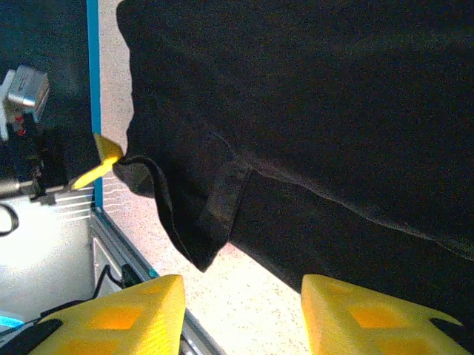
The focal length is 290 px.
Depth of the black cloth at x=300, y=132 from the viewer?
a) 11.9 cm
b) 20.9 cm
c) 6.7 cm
b
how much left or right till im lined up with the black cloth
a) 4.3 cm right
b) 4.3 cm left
a
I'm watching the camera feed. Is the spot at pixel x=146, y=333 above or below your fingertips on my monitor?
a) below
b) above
a
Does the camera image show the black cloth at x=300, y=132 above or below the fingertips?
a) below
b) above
b
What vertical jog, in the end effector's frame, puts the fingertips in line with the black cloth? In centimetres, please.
1.1 cm up.
